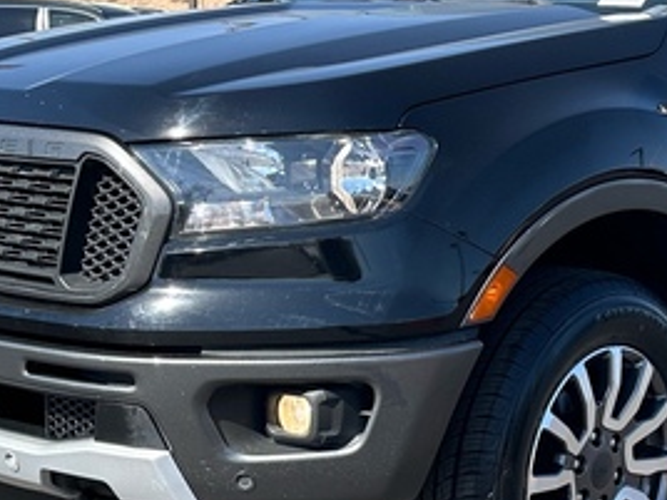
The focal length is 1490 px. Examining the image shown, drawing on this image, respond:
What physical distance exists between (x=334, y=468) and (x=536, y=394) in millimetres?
447

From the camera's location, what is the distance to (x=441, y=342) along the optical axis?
2.77 m

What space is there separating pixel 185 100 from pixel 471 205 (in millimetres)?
568

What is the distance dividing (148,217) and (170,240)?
59 mm

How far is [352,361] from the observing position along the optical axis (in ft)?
8.89

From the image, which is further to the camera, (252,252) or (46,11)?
(46,11)

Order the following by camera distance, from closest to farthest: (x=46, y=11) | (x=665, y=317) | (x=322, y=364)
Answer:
(x=322, y=364)
(x=665, y=317)
(x=46, y=11)

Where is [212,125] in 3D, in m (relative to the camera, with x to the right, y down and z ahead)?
(-0.22, -0.23, 2.79)

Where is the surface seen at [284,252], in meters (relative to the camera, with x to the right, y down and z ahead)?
(-0.09, 0.00, 2.73)

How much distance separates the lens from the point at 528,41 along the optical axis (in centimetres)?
312

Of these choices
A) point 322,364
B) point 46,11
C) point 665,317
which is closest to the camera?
point 322,364

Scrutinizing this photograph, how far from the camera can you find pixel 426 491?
292 centimetres

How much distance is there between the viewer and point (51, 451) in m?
2.85

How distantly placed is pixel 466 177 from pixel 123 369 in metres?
0.72

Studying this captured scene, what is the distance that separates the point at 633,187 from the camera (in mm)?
3125

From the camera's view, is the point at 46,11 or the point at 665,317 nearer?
the point at 665,317

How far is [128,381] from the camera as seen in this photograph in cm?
276

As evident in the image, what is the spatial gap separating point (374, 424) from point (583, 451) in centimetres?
60

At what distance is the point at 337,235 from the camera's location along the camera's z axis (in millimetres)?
2719

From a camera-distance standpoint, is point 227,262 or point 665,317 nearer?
point 227,262

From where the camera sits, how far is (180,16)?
3.84 metres

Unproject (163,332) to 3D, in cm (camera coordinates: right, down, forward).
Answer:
(-30, 15, 273)

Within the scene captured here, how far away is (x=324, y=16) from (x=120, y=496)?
1370 millimetres
